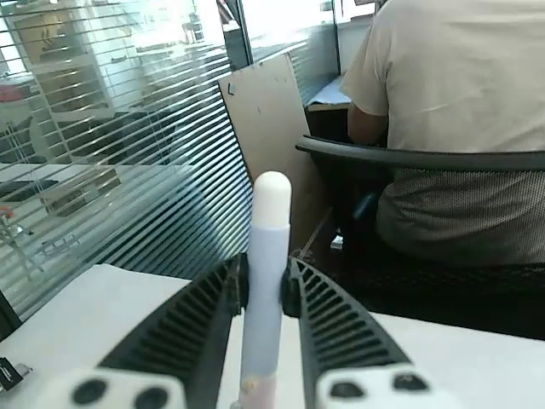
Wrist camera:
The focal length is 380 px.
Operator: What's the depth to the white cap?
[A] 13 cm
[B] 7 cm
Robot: A
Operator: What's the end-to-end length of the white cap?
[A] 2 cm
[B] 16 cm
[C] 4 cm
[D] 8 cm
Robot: A
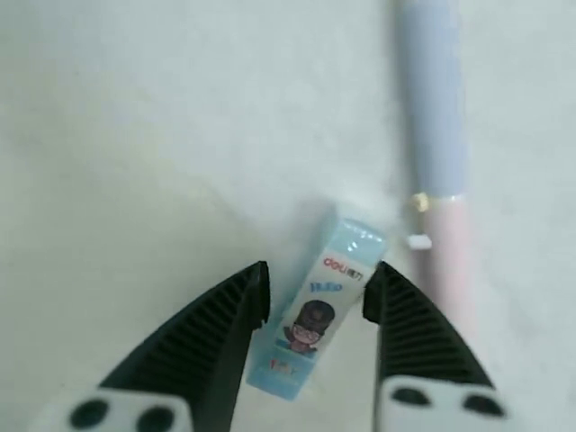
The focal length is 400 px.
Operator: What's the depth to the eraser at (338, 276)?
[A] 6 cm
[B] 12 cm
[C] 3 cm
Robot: B
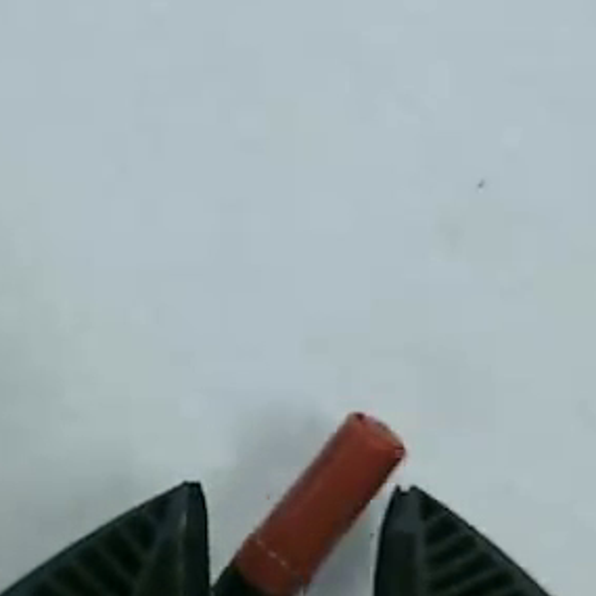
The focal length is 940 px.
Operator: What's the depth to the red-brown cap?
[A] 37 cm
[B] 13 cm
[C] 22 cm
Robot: B
